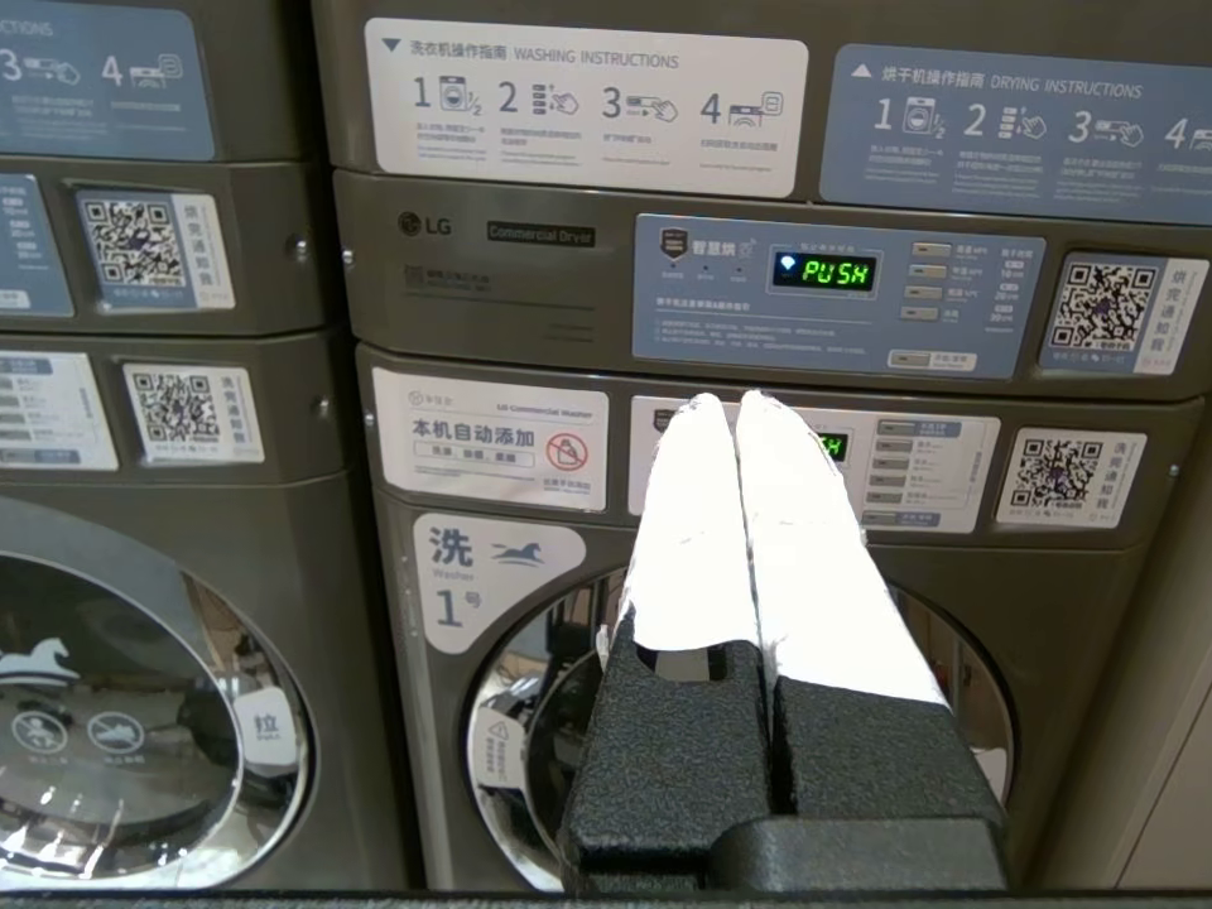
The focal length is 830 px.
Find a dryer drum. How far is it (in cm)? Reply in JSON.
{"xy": [540, 673], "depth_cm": 76.0}
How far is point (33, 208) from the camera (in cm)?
58.9
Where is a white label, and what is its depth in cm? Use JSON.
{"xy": [506, 102], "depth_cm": 53.3}
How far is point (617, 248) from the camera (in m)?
0.571
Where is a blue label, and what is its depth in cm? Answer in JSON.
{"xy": [1006, 134], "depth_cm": 52.6}
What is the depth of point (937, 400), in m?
0.613
